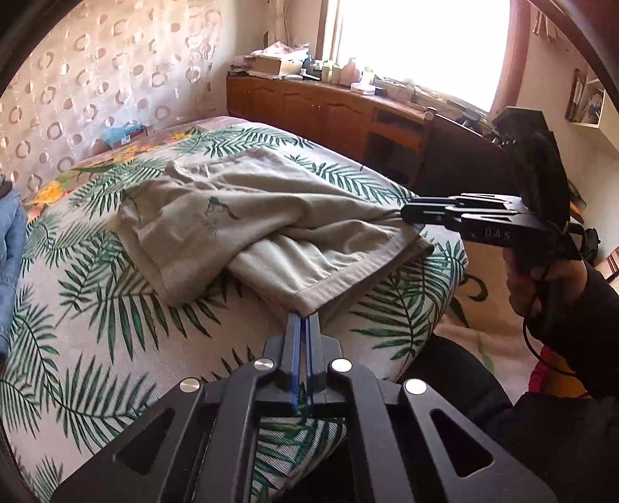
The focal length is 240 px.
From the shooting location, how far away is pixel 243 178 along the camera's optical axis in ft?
0.869

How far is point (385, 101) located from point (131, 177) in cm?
133.3

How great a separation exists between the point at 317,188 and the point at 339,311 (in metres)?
0.144

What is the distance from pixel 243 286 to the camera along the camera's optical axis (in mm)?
182

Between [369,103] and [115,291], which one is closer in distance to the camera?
[115,291]

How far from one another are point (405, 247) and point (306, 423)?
0.169 meters

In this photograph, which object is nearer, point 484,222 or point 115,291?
point 484,222

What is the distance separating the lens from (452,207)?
0.170 metres

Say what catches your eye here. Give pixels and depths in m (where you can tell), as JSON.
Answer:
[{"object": "palm-leaf cushion", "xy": [97, 310]}, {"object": "wooden cabinet", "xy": [329, 112], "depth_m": 1.290}]

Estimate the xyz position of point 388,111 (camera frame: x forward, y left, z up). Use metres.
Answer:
(1.050, -0.454, 0.803)

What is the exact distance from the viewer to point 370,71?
3.989ft

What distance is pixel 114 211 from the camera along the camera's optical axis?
0.228 metres

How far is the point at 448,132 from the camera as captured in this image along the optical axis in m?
0.566

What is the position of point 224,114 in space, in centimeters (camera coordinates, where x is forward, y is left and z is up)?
(190.2, 76.8, 140.5)

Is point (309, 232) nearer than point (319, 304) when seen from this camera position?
No

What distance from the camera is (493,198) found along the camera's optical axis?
0.475 feet

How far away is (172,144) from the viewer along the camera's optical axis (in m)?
0.365

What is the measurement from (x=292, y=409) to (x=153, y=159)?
1.380 ft
